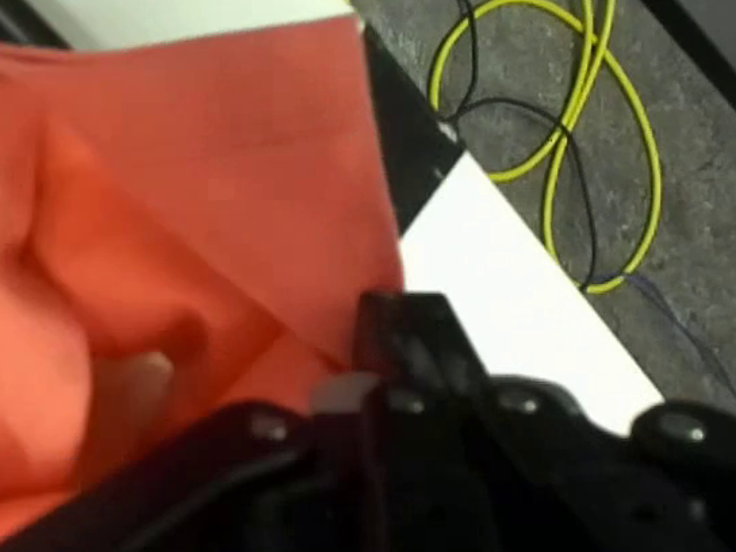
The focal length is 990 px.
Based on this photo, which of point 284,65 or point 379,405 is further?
point 284,65

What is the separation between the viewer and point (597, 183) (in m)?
1.376

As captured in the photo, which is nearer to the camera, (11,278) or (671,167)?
(11,278)

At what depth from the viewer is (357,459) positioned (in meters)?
0.123

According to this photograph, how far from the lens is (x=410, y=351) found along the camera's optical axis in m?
0.146

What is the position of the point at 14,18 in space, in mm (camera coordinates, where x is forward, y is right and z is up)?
(180, -67, 49)

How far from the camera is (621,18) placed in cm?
134.6

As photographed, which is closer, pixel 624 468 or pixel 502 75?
pixel 624 468

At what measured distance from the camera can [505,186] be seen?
129.2 centimetres

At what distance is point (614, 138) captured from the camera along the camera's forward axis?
138.3 cm

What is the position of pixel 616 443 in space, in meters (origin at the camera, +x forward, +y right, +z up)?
(0.128, 0.029, -0.020)

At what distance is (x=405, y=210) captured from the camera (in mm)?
274

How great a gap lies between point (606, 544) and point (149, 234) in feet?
0.350

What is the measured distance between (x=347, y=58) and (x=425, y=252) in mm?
115

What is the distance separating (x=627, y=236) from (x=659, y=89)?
7.93 inches

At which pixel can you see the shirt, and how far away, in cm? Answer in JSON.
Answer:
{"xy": [237, 164], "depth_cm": 17.0}

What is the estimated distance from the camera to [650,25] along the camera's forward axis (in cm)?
138.0

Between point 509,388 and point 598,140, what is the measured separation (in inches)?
50.32
